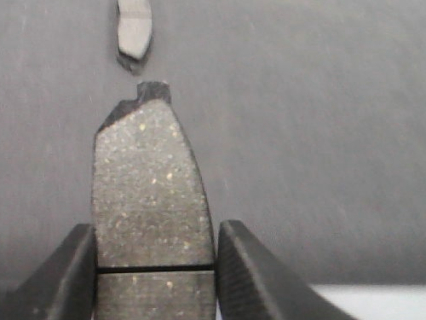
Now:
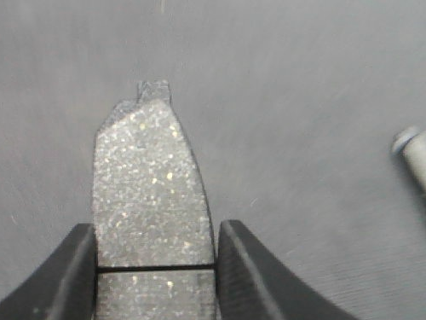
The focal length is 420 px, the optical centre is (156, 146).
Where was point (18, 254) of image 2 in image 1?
[192, 20]
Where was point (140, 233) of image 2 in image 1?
moved
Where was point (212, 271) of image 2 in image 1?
moved
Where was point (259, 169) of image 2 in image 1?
[351, 4]
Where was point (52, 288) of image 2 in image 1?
on the gripper
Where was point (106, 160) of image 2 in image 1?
moved
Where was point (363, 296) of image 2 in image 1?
[424, 79]
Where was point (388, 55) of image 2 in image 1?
out of view
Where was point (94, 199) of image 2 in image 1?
moved
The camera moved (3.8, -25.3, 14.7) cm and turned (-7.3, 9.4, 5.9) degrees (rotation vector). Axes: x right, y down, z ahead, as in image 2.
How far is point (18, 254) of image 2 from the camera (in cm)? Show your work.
Match in image 1: (192, 20)
Lens distortion: small
With the camera's turn undone = (192, 20) rotated by (7.3, -9.4, -5.9) degrees = (106, -41)
Disparity in y = -41 - 254 = -295 px
Pixels from centre = -41 - 146 = -187 px
Depth = (focal length * move down - pixels from centre * move ahead) / disparity = (420 * (-25.3) - (-187) * 14.7) / (-295) = (-10626 - (-2748.9)) / (-295) = -7877.1 / (-295) = 26.7 cm
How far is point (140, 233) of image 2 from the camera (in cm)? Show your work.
Match in image 1: it moved, so can't triangulate
Depth ~ 11.1 cm
